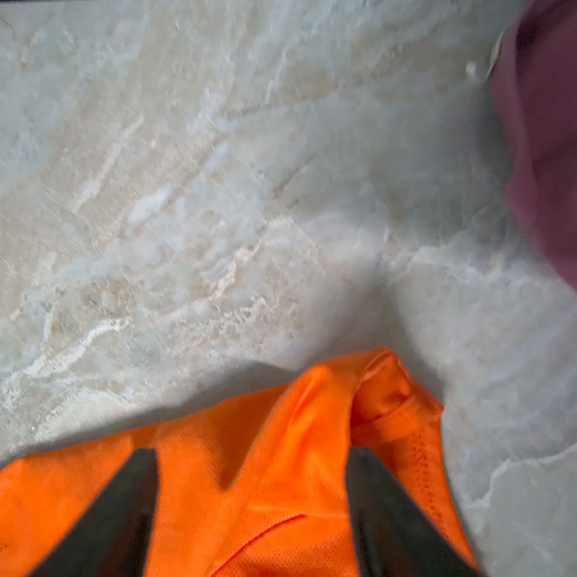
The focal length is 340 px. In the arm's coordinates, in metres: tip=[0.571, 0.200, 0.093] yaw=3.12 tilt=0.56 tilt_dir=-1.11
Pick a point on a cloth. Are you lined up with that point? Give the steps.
Cloth: pixel (252, 459)
Spot straight below the gripper: (291, 380)
Error right in the image ~ -0.013 m
Error up in the image ~ -0.027 m
Image right, in the arm's axes = (cos(yaw), sin(yaw)) = (cos(3.12), sin(3.12)) = (-1.000, 0.022)
Image up, in the arm's axes = (-sin(yaw), cos(yaw)) = (-0.022, -1.000)
Move = error right * image right + error up * image up = -0.013 * (-1.000, 0.022) + (-0.027) * (-0.022, -1.000) = (0.014, 0.027) m
New position = tip + move = (0.571, 0.200) + (0.014, 0.027) = (0.585, 0.227) m
Length of the move = sqrt(0.014**2 + 0.027**2) = 0.030 m
Lined up (within 0.02 m)? 0.030 >= 0.02, so no
